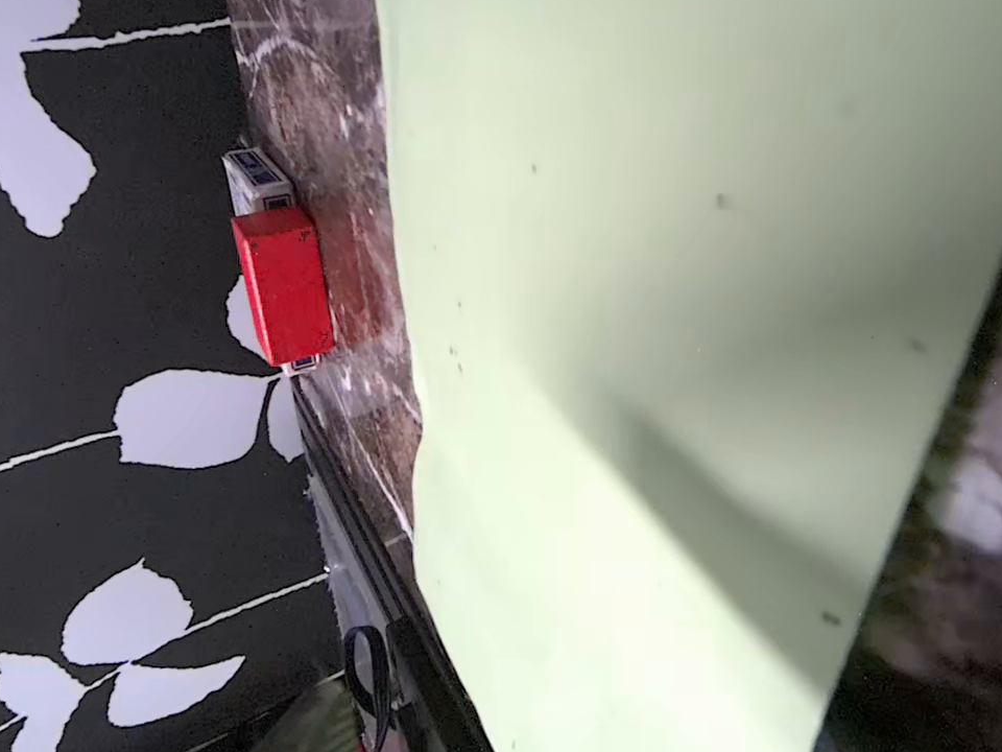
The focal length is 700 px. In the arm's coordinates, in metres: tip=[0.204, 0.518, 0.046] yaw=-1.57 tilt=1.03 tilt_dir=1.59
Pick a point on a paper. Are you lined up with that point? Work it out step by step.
Paper: pixel (735, 8)
Spot straight below the gripper: (721, 614)
Offset right in the picture ≈ -0.010 m
Offset up in the picture ≈ 0.080 m
Picture right, in the arm's axes = (cos(yaw), sin(yaw)) = (cos(-1.57), sin(-1.57)) = (0.001, -1.000)
Picture up, in the arm's axes = (-sin(yaw), cos(yaw)) = (1.000, 0.001)
Move = offset right × picture right + offset up × picture up = -0.010 × (0.001, -1.000) + 0.080 × (1.000, 0.001) = (0.080, 0.010) m
Target = tip + move = (0.204, 0.518) + (0.080, 0.010) = (0.284, 0.528) m
Length of the move = √(0.080² + 0.010²) = 0.081 m
Lined up (within 0.02 m)? 0.081 ≥ 0.02, so no
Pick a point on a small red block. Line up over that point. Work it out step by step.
Small red block: pixel (276, 235)
Spot straight below the gripper: (721, 614)
Offset right in the picture ≈ -0.241 m
Offset up in the picture ≈ -0.023 m, ignoring height (the point only appears above the landing spot because of the viewpoint)
Picture right, in the arm's axes = (cos(yaw), sin(yaw)) = (cos(-1.57), sin(-1.57)) = (0.001, -1.000)
Picture up, in the arm's axes = (-sin(yaw), cos(yaw)) = (1.000, 0.001)
Move = offset right × picture right + offset up × picture up = -0.241 × (0.001, -1.000) + (-0.023) × (1.000, 0.001) = (-0.023, 0.241) m
Target = tip + move = (0.204, 0.518) + (-0.023, 0.241) = (0.181, 0.759) m
Length of the move = √((-0.023)² + 0.241²) = 0.242 m
Lined up already (within 0.02 m)? 0.242 ≥ 0.02, so no
